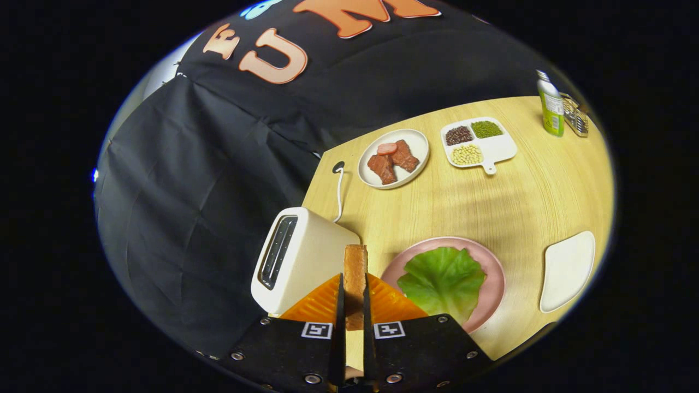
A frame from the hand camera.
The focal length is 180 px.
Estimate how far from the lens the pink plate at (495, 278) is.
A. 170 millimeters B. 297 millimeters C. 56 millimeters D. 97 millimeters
A
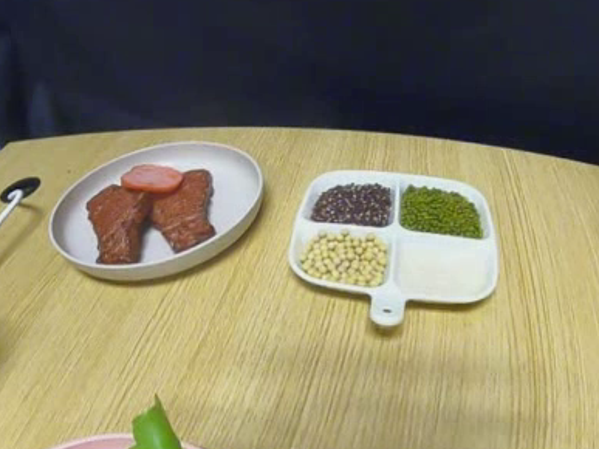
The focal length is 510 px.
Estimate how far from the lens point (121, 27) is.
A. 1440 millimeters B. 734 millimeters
B
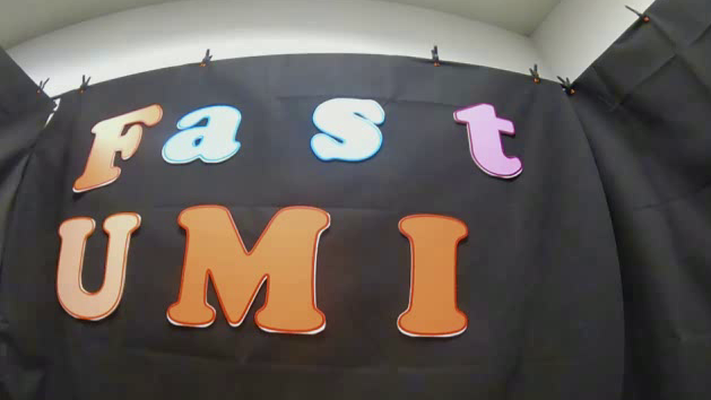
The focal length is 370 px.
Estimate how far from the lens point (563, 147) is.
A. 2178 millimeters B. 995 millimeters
B
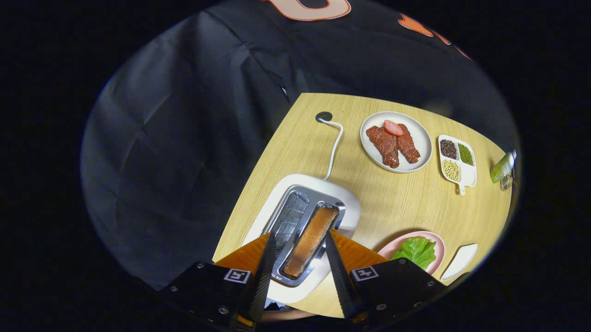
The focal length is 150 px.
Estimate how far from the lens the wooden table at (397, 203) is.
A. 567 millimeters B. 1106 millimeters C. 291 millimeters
C
